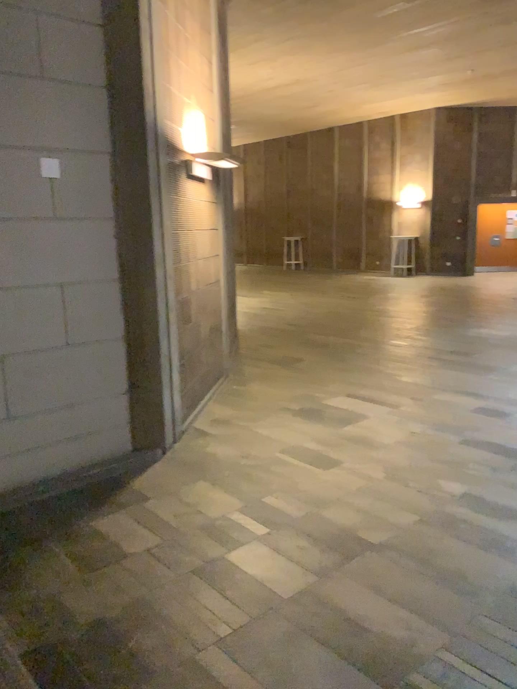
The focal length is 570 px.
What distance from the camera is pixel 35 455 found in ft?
11.9

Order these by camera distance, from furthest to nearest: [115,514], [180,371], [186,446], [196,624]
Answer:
[180,371], [186,446], [115,514], [196,624]

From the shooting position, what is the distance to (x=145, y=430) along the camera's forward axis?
4055 millimetres

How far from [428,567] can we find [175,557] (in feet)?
3.94

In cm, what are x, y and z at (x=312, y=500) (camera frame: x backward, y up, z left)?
(-333, -95, -32)

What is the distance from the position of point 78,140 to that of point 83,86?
1.07 feet

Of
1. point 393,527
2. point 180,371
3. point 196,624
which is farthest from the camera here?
point 180,371

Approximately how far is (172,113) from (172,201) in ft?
2.70

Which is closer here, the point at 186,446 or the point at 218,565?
the point at 218,565

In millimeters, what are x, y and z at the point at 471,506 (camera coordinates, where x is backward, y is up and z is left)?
(-3199, -946, -1196)

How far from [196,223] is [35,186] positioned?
158cm

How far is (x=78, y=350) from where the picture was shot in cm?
374

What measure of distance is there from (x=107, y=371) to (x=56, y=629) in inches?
73.6

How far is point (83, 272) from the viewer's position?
3693 millimetres

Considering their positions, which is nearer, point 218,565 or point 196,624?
point 196,624

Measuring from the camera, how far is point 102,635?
226 cm

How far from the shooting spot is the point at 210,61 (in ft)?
15.3

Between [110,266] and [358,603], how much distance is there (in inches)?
100

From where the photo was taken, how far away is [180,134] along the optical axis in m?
4.62

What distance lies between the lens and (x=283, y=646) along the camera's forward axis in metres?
2.17

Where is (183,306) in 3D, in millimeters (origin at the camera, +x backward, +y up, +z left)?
(-4535, 239, 589)

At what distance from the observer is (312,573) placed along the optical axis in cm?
263

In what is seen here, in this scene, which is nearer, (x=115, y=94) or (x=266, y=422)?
(x=115, y=94)
